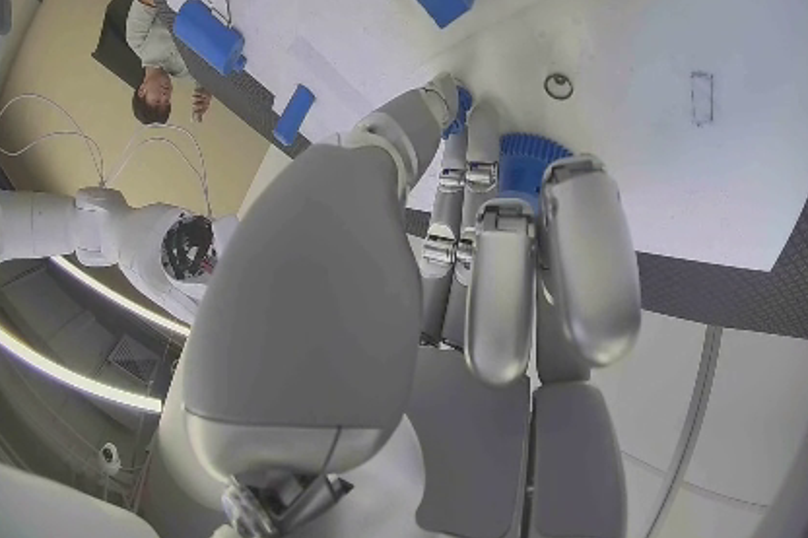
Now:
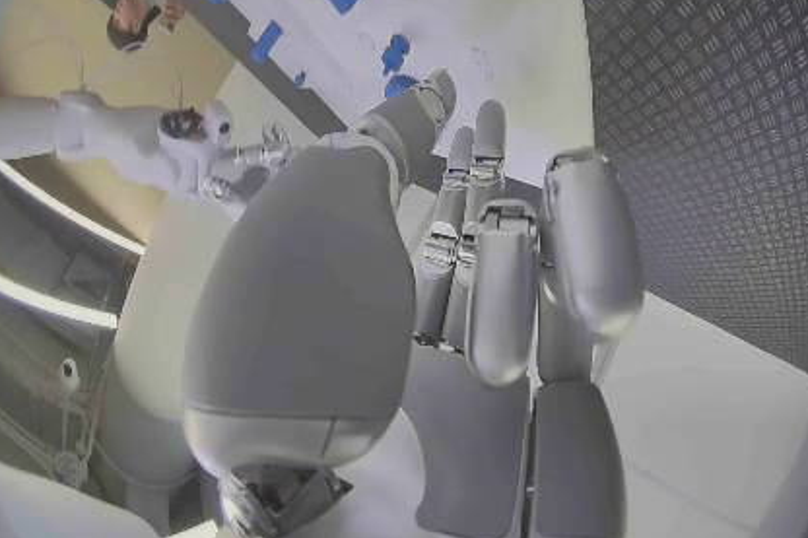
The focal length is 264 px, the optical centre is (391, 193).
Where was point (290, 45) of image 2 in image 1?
[328, 115]
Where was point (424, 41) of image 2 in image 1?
[588, 74]
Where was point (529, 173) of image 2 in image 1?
[694, 250]
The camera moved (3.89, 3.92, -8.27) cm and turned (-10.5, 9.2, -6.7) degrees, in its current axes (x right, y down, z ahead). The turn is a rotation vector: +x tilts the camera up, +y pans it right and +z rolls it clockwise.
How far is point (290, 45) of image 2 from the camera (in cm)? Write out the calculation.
Match in image 1: (328, 115)
Lens distortion: too large to triangulate
Depth by eye ~ 26.8 cm
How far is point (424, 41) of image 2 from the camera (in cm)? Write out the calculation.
Match in image 1: (588, 74)
Lens distortion: too large to triangulate
Depth by eye ~ 15.9 cm
